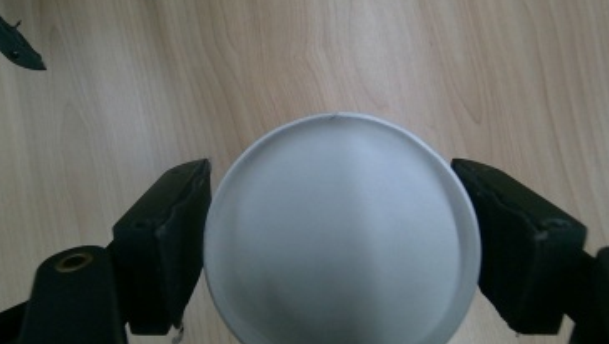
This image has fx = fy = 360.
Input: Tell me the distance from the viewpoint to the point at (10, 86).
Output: 10.4 inches.
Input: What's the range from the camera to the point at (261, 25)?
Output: 10.2 inches.
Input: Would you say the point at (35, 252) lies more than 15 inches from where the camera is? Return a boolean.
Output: False
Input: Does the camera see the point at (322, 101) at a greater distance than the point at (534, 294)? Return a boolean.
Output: True
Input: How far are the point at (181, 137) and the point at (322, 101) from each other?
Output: 4.1 inches.
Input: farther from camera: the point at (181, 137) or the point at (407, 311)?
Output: The point at (181, 137).
